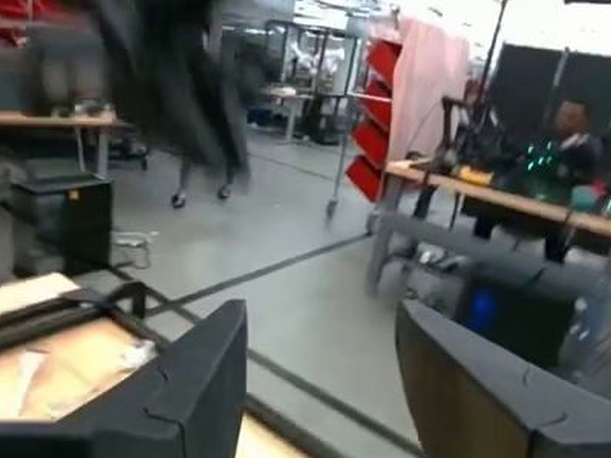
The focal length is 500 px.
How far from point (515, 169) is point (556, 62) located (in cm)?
83.6

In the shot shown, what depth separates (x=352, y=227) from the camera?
427.2 centimetres

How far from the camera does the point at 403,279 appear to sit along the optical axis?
3.279m

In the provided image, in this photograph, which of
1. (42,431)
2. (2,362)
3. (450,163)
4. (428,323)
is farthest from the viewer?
(450,163)

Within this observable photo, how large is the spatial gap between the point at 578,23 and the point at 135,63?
10.506 ft

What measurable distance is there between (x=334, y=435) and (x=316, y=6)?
4.133 m

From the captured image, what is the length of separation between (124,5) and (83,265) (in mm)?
2643

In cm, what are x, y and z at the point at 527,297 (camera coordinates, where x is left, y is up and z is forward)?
(-100.8, -31.5, 232.0)

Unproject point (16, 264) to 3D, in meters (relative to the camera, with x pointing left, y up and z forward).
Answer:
(1.494, -0.182, 2.449)

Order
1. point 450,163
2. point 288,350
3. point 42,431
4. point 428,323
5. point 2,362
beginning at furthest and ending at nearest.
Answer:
1. point 450,163
2. point 288,350
3. point 2,362
4. point 428,323
5. point 42,431

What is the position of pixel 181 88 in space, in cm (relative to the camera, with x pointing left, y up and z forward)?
(7.4, 8.4, 29.0)

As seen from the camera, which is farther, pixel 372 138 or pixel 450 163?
pixel 372 138

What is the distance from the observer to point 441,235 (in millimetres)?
2810

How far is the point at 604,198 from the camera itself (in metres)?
2.508

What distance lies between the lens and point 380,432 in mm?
1924

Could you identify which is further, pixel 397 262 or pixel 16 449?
pixel 397 262

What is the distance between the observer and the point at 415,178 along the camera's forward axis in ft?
8.576

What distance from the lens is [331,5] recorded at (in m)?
4.749

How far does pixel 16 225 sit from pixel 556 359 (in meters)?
2.766

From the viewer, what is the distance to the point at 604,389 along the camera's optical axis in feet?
8.096

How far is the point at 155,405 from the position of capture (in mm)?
59

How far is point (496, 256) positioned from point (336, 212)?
6.809ft

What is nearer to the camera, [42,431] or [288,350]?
[42,431]
